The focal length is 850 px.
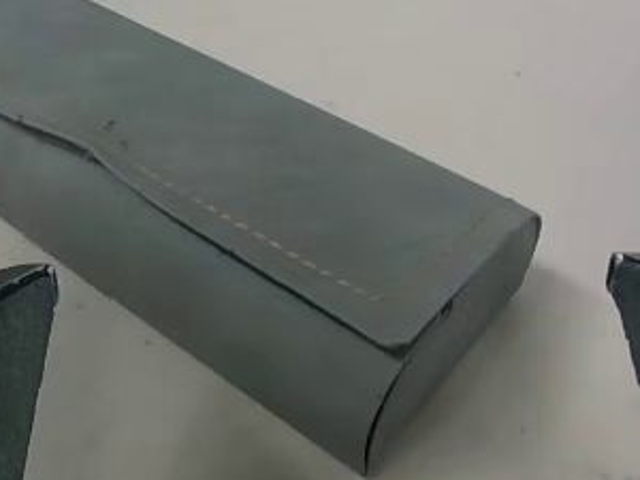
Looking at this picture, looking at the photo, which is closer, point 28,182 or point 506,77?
point 28,182

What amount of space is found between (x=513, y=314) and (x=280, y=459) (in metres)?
0.057

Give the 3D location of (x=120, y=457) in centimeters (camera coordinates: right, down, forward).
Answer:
(-3.5, 3.8, 14.6)

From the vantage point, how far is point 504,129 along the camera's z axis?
213mm

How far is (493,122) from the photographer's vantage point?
8.44 inches

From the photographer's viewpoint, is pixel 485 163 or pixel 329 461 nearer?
pixel 329 461

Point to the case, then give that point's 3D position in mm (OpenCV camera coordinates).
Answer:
(186, 201), at (-23, -7, 145)

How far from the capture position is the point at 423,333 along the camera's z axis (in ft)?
0.424

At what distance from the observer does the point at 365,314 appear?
129 mm

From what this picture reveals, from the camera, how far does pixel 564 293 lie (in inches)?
7.06

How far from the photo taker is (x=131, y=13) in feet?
0.800

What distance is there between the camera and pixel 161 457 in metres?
0.147

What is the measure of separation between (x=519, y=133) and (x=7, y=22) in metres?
0.125

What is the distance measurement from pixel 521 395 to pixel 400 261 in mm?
40

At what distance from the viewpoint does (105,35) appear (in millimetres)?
183

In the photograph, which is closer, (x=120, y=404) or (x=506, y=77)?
(x=120, y=404)

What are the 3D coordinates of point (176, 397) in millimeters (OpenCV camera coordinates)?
(-27, 29, 157)

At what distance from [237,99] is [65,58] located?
3.9 centimetres
